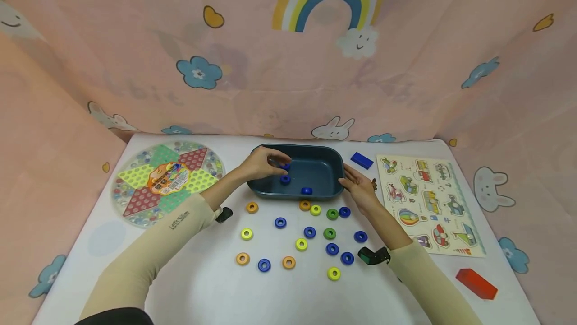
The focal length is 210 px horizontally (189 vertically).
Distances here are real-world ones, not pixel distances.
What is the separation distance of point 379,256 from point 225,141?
1.703ft

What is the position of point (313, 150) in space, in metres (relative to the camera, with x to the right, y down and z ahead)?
(0.078, -0.042, 0.631)

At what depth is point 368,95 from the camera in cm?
52.8

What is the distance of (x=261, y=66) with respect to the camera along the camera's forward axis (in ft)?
1.356

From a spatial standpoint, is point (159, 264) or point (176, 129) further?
point (176, 129)

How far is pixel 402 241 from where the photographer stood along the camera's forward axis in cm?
39.6

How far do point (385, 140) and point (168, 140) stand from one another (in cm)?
67.3

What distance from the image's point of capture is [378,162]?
0.642 meters

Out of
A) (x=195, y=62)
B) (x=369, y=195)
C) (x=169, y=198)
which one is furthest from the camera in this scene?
(x=169, y=198)

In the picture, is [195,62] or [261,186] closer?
[195,62]

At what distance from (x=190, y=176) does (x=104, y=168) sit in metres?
0.225

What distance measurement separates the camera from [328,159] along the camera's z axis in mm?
617

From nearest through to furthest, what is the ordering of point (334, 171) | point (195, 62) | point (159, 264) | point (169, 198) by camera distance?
1. point (159, 264)
2. point (195, 62)
3. point (169, 198)
4. point (334, 171)

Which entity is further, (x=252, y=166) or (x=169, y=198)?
(x=169, y=198)

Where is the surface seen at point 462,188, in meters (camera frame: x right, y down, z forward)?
(0.502, 0.079, 0.609)

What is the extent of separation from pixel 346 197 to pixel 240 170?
12.11 inches

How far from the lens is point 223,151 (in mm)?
622

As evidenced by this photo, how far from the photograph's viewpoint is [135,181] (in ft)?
1.827

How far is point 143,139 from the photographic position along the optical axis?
0.648m

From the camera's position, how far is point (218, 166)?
23.71 inches

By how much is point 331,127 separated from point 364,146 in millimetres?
148

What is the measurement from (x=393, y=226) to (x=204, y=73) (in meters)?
0.501

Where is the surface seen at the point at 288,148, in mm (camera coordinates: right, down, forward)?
(4, -47, 636)
